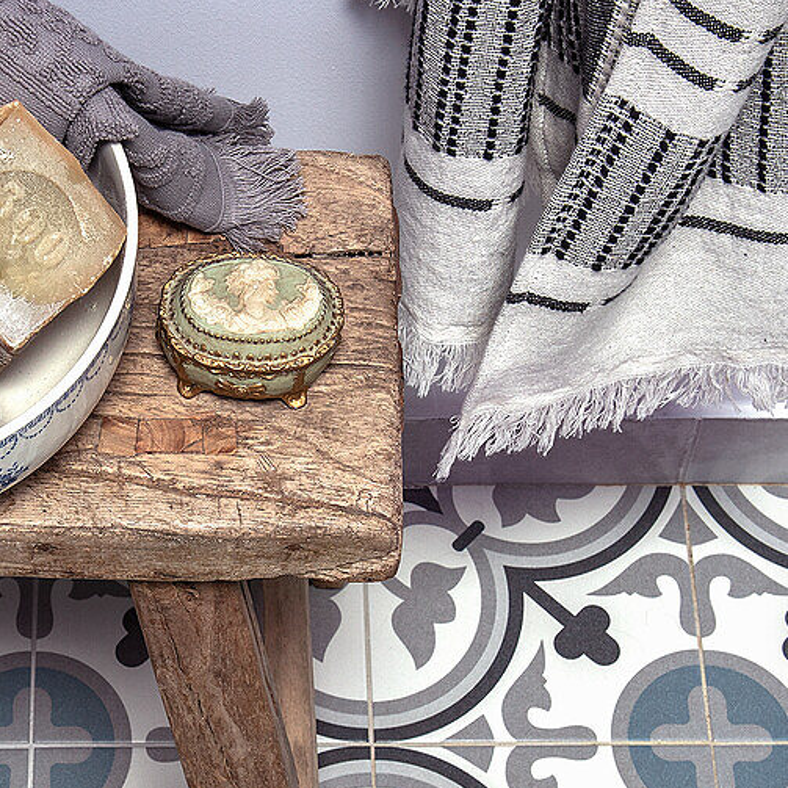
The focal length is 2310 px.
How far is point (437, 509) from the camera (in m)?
1.47
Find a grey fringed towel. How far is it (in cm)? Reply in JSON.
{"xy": [96, 94], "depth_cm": 101.6}
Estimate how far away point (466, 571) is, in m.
1.45
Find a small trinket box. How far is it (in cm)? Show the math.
Pixel: (249, 328)
Edges: (157, 328), (342, 325)
Span in the image = √((342 − 157)² + (328 − 325)²) = 185 px
Physical span ≈ 8.1 cm
Distance = focal length × physical span / span in the image = 2310 × 8.1 / 185 = 101.1 cm
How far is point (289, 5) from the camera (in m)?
1.18
